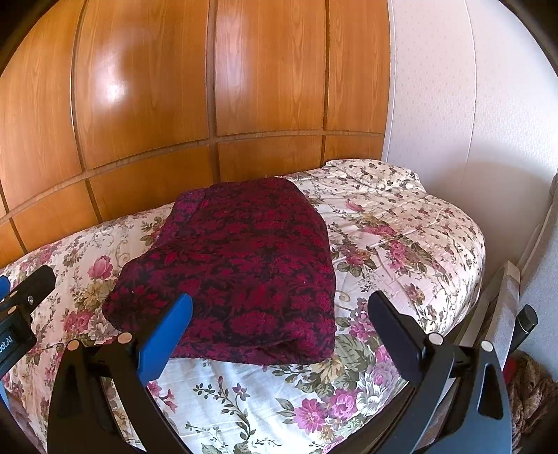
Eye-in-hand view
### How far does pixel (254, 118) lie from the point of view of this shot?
Maybe 0.575 meters.

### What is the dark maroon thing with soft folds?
It looks like a bunched-up piece of cloth or a soft cushion.

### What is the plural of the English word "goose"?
Geese

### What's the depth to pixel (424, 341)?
About 0.061 meters from the camera.

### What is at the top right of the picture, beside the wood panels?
A plain pale wall

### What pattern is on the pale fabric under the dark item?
Pink flowers with leafy stems

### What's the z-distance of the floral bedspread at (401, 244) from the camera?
Roughly 0.376 meters.

